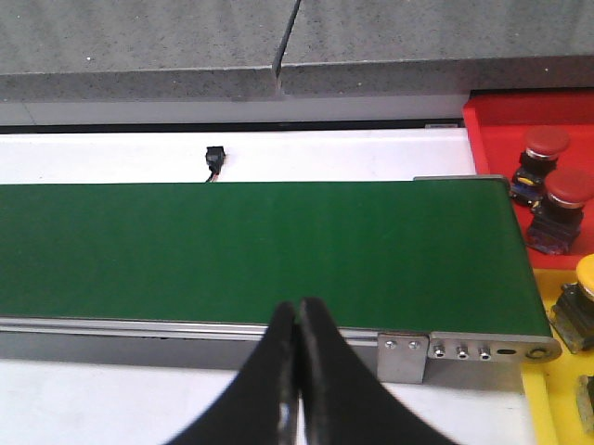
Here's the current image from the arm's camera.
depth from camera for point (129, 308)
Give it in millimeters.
339
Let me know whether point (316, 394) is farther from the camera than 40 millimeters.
Yes
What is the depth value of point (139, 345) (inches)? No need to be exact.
14
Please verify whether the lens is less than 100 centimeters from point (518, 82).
Yes
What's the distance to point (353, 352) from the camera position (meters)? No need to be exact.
0.09
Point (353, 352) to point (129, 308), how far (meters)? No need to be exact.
0.29
